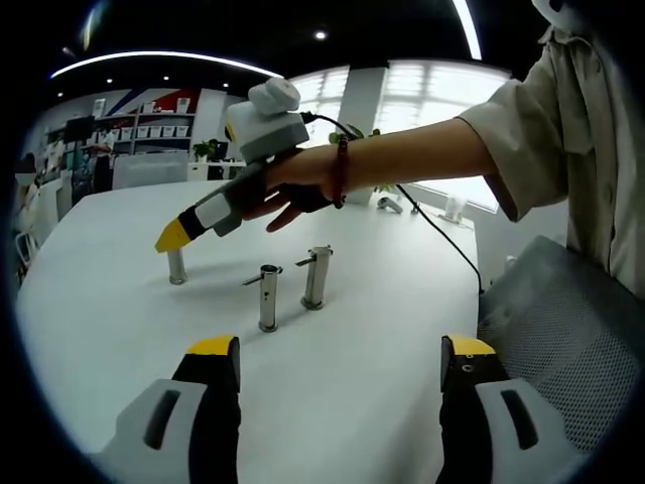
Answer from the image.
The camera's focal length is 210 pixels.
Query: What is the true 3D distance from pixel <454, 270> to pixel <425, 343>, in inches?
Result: 10.8 in
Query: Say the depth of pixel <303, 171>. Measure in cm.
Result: 17.9 cm
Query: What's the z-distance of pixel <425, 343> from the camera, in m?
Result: 0.195 m
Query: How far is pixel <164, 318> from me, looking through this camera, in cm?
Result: 14.5 cm
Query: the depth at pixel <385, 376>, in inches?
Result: 5.9 in
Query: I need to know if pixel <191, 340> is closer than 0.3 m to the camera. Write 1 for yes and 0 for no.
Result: 1
